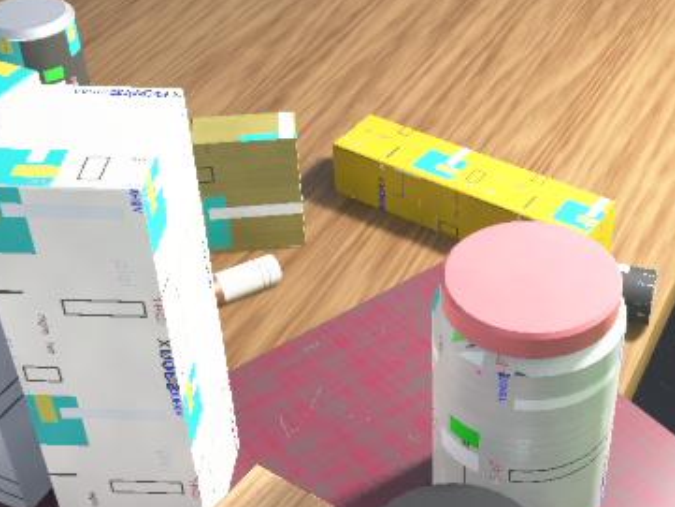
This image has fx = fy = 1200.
- Report the depth value at the box located at 109,307. Tell me briefly.
- Around 492 mm.
- In this picture, how far from the camera is the surface at 492,255? Tell me briefly.
- It's 530 mm away.
- How far into the scene is the surface at 591,365, counting from the camera? Tell me briefly.
- Somewhere near 502 mm.
- Tell me the distance between the surface at 488,421 and the box located at 109,307. Tell me briefly.
- roughly 167 mm
- What distance separates the surface at 466,283 from the camera? Tell me briefly.
- About 516 mm from the camera.
